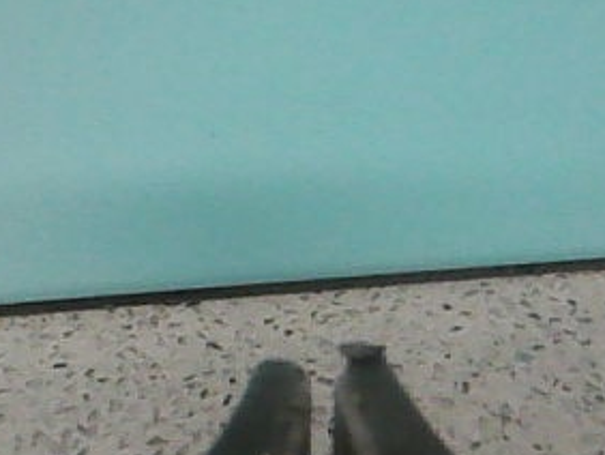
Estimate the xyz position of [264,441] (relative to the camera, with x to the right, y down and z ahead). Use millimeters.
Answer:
(-3, 18, 92)

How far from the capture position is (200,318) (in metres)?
0.201

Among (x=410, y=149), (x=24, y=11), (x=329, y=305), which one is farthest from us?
(x=329, y=305)

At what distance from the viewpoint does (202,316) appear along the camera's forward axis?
20.1 cm

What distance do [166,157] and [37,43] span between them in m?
0.029

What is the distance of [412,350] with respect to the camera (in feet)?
0.643

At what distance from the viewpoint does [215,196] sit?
184 mm

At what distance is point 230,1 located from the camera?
0.523ft

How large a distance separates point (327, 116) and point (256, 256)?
3.4 centimetres

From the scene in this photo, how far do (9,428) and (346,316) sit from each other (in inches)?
2.52

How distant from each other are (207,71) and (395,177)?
0.041 metres

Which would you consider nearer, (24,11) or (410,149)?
(24,11)

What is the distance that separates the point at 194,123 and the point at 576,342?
0.084 meters

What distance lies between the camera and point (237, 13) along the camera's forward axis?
161 mm

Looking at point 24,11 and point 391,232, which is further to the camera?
point 391,232

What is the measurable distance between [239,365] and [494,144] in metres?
0.060

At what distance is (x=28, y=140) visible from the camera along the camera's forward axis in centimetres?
17.0

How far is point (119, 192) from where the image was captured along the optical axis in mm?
181

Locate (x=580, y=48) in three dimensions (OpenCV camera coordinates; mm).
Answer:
(46, -30, 174)

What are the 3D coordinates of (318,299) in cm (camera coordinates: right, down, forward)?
(0.3, 1.4, 20.6)

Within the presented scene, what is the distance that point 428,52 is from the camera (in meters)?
0.171

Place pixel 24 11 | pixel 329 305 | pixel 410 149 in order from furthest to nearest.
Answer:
pixel 329 305 → pixel 410 149 → pixel 24 11
